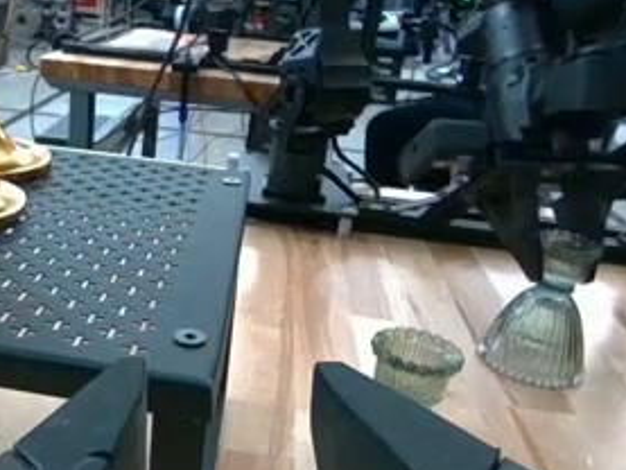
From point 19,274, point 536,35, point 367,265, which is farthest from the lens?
point 367,265

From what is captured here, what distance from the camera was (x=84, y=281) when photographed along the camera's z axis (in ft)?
0.84

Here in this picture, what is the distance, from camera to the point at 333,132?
2.541 feet

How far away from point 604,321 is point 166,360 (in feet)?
1.99

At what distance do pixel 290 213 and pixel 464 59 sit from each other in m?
0.29

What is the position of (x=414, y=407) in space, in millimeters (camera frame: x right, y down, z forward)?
(12, 21, 90)

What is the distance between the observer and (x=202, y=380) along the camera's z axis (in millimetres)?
205

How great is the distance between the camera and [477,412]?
54.0 centimetres

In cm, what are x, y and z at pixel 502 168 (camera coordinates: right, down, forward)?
(13.0, -4.6, 56.0)

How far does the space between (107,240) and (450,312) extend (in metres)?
0.45

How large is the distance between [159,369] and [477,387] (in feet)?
1.34

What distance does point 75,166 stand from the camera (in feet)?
1.30

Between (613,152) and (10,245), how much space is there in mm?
445

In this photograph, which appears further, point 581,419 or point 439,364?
point 581,419

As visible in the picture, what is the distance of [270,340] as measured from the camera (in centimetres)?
58.1

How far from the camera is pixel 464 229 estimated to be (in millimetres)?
856

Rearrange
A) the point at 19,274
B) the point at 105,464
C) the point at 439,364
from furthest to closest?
the point at 439,364, the point at 19,274, the point at 105,464

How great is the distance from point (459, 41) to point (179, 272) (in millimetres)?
392

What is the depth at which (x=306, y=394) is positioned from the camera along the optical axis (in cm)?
51.7

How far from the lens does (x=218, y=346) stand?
0.742 feet

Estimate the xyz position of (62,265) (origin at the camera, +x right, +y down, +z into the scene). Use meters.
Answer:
(-0.094, 0.011, 0.265)

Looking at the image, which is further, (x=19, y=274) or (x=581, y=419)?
(x=581, y=419)

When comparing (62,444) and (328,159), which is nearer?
(62,444)
